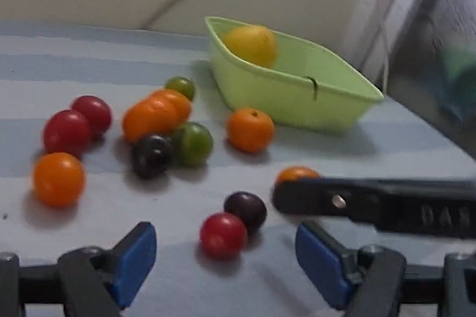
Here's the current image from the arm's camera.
Question: How much jaw opening does the orange @ x=248, y=126 require?
Answer: The physical width of the orange @ x=248, y=126 comes out to 3.8cm.

Question: between the green basket @ x=311, y=87 and the red tomato @ x=67, y=131 which is further from camera
Answer: Of the green basket @ x=311, y=87 and the red tomato @ x=67, y=131, the more distant from the viewpoint is the green basket.

Question: The orange @ x=248, y=126 is how far from the red tomato @ x=67, y=131?
Answer: The orange @ x=248, y=126 lies at a distance from the red tomato @ x=67, y=131 of about 13.9cm.

